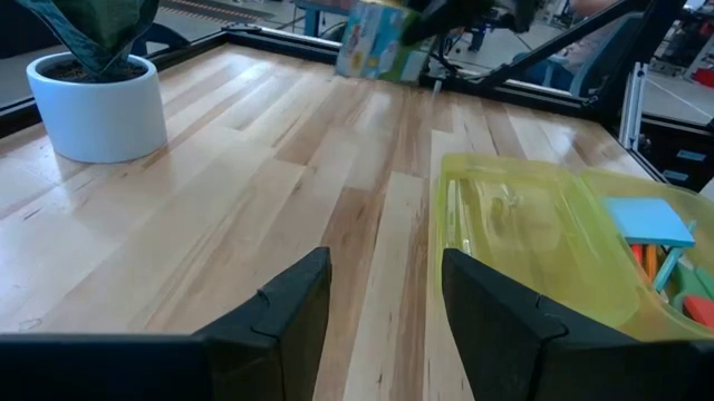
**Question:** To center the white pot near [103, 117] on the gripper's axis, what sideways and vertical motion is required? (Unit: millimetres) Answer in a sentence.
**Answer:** Aligning the claw with the white pot near [103, 117] in the tool frame takes 230 millimetres to the left and 20 millimetres up.

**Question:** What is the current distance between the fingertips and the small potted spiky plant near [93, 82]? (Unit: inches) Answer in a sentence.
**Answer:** The distance from the fingertips to the small potted spiky plant near [93, 82] is 13.2 inches.

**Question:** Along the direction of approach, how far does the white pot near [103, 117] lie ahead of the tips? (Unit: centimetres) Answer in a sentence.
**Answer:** Moving straight along its axis, the tool tip reaches the level of the white pot near [103, 117] after 21.5 centimetres.

